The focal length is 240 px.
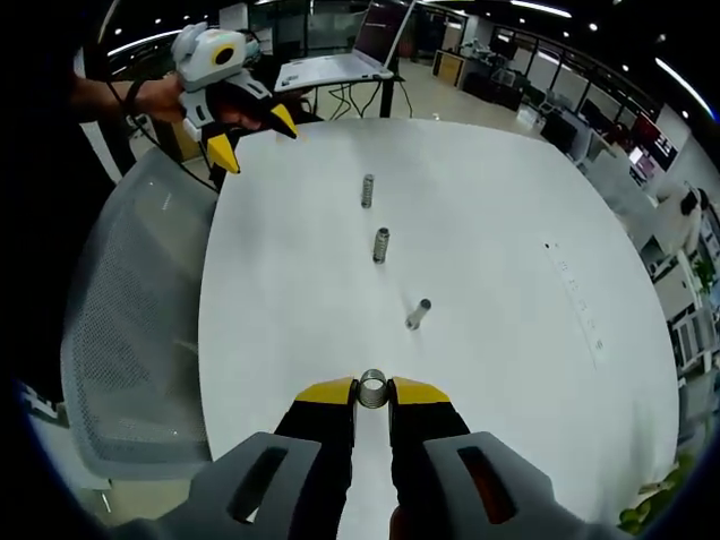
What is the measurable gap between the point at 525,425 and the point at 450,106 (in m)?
3.761

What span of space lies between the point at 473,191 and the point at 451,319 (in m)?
0.275

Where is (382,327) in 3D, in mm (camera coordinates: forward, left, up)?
(266, -25, -66)

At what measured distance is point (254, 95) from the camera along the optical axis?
0.206 meters

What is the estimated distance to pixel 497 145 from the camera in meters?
0.553

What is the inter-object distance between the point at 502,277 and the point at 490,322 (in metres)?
0.078

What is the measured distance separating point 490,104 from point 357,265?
193.88 inches

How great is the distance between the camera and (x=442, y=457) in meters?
0.046

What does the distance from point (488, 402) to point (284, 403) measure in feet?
0.749

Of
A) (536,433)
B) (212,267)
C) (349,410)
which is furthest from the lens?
(212,267)

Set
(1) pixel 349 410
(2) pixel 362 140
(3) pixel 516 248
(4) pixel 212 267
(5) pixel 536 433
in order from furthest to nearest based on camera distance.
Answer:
(2) pixel 362 140 → (3) pixel 516 248 → (4) pixel 212 267 → (5) pixel 536 433 → (1) pixel 349 410

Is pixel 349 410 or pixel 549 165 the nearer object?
pixel 349 410

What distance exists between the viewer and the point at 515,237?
0.355 meters

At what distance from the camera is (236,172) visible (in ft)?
0.662

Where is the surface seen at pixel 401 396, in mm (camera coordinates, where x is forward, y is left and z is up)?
(89, -17, -53)

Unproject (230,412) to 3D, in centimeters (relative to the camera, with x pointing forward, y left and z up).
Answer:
(20.3, 14.5, -15.6)

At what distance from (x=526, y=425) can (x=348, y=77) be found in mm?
687

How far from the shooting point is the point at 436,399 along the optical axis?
0.271ft

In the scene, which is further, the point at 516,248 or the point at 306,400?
the point at 516,248

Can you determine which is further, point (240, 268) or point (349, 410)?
point (240, 268)

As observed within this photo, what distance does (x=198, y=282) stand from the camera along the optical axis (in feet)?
1.049

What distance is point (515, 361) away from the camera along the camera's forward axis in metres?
0.243

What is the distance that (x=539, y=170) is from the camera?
1.684 feet
